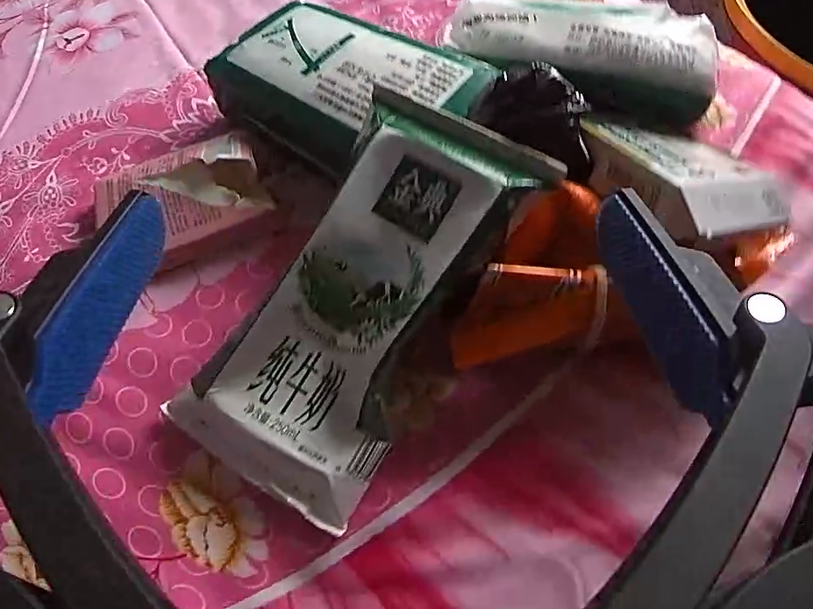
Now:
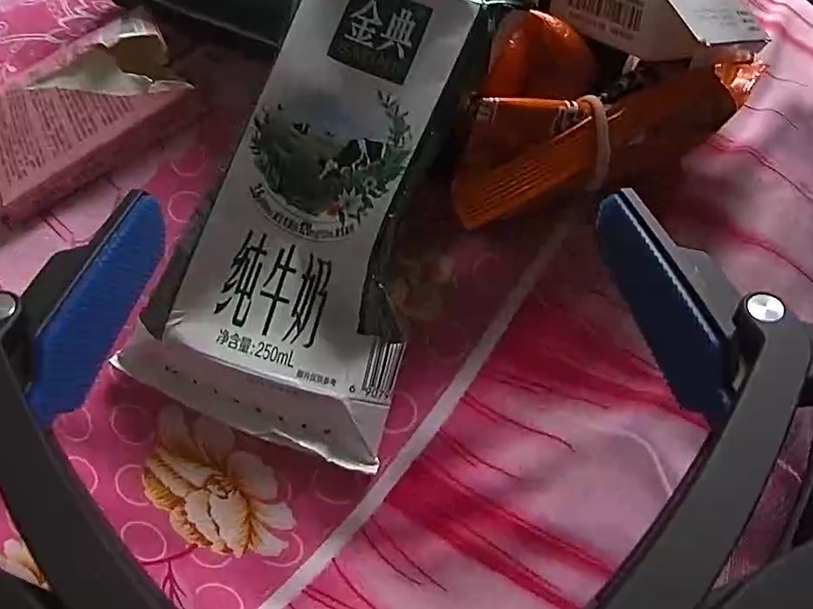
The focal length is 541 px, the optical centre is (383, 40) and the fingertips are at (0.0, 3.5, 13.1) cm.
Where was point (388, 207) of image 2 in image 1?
[393, 340]
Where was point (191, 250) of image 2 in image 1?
[239, 340]
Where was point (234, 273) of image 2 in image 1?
[269, 364]
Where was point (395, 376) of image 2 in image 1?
[376, 467]
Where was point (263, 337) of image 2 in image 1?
[280, 415]
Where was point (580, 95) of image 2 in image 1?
[589, 264]
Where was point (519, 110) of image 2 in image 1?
[522, 277]
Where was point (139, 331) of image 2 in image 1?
[188, 391]
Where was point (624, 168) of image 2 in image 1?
[615, 336]
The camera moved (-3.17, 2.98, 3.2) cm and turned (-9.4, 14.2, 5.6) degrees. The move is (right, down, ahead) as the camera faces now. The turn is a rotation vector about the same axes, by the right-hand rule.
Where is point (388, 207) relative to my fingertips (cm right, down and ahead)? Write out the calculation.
Match in image 1: (393, 340)
Lens distortion: large, but it has little effect on this depth
Without the rotation = (393, 340) rotated by (9.4, -14.2, -5.6) degrees = (285, 241)
Shift in x = 285 - 388 = -103 px
Pixels from centre = 285 - 383 = -98 px
Depth = (focal length * move right - pixels from centre * move ahead) / shift = (541 * (-3.17) - (-98) * 3.2) / (-103) = (-1714.97 - (-313.6)) / (-103) = -1401.37 / (-103) = 13.6 cm
Right of the camera = (x - centre x) * depth / focal length = (388 - 383) * 13.6 / 541 = 0.1 cm
Down from the camera = (y - centre y) * depth / focal length = (207 - 40) * 13.6 / 541 = 4.2 cm
Offset = (right, down, depth) - fingertips = (0.1, 4.2, 13.6) - (0.0, 3.5, 13.1) = (0.1, 0.7, 0.5) cm
If I closed now, would that point be between the fingertips? yes
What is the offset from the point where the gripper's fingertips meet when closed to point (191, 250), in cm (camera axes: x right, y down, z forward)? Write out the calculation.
Match in image 1: (239, 340)
Lens distortion: large, but it has little effect on this depth
Without the rotation = (239, 340) rotated by (9.4, -14.2, -5.6) degrees = (128, 273)
Shift in x = 128 - 191 = -63 px
Pixels from centre = 128 - 383 = -255 px
Depth = (focal length * move right - pixels from centre * move ahead) / shift = (541 * (-3.17) - (-255) * 3.2) / (-63) = (-1714.97 - (-816)) / (-63) = -898.97 / (-63) = 14.3 cm
Right of the camera ≈ -5.6 cm
Down from the camera ≈ 6.1 cm
Offset = (right, down, depth) - fingertips = (-5.6, 6.1, 14.3) - (0.0, 3.5, 13.1) = (-5.6, 2.6, 1.2) cm
If I closed now, would that point be between the fingertips? no
